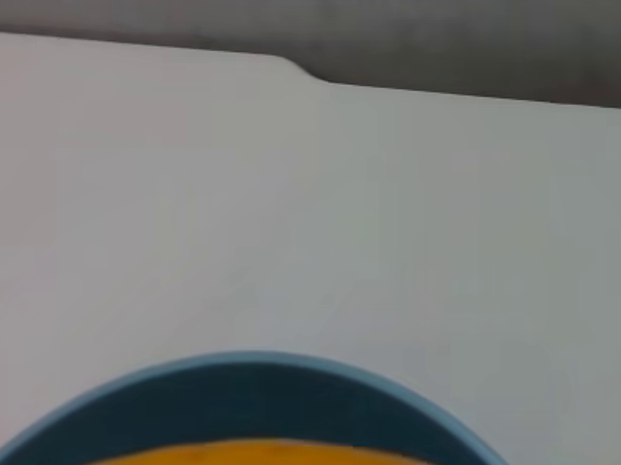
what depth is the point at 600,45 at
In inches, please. About 20.5 inches.
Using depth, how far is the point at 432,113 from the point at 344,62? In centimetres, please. About 9.7 centimetres.
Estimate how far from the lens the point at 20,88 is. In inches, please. About 26.8 inches.
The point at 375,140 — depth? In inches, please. About 21.0 inches.
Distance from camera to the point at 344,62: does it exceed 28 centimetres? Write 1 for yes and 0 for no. 1
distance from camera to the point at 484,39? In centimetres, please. About 55.1 centimetres.
